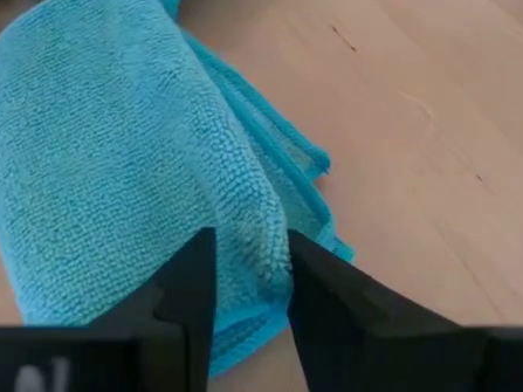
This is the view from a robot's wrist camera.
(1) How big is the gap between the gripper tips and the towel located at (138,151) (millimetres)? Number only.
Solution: 48
